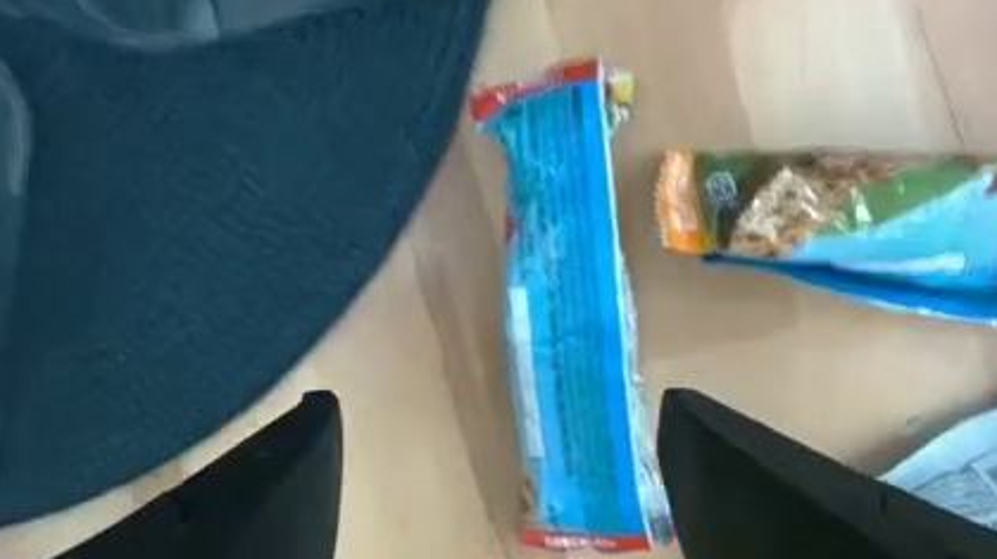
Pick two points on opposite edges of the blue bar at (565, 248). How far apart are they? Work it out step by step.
True size ≈ 12.2 cm
Edge pixels: (549, 70), (593, 548)
Size in pixels = √((593 − 549)² + (548 − 70)²) = 480 px
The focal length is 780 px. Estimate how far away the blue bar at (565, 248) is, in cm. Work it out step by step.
Distance from the camera = focal length × true size / size in pixels = 780 × 12.2 / 480 = 19.8 cm
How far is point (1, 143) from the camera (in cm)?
22.3
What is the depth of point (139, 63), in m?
0.219
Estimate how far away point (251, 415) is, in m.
0.220
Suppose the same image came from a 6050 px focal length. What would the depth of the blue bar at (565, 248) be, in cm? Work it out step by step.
Distance from the camera = focal length × true size / size in pixels = 6050 × 12.2 / 480 = 153.8 cm
